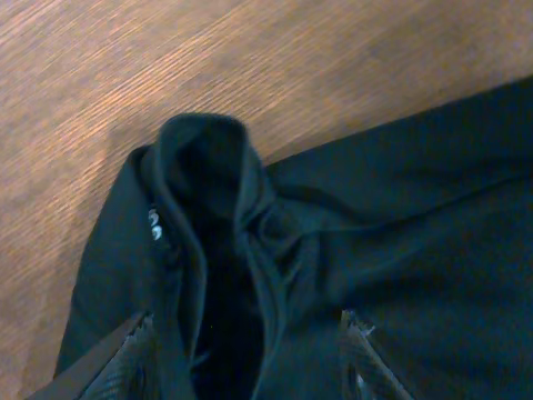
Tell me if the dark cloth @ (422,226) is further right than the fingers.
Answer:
Yes.
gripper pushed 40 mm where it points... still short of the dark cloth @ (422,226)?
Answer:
Yes.
